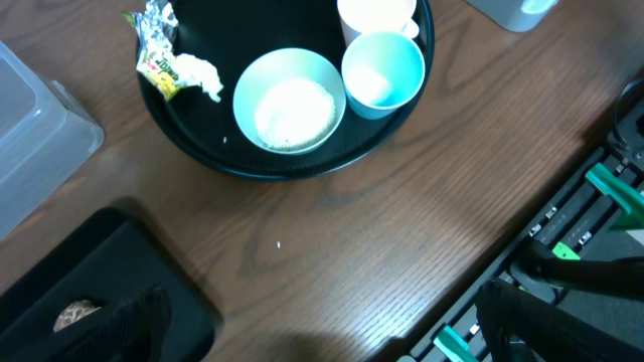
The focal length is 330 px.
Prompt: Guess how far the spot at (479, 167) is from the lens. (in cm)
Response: 36.7 centimeters

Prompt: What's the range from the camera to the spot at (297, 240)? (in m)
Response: 0.360 meters

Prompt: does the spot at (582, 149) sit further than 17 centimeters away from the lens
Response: yep

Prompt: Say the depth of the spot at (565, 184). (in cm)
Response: 33.8 centimeters

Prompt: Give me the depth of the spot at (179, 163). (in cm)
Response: 38.6 centimeters

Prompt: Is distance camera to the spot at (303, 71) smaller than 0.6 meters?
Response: yep

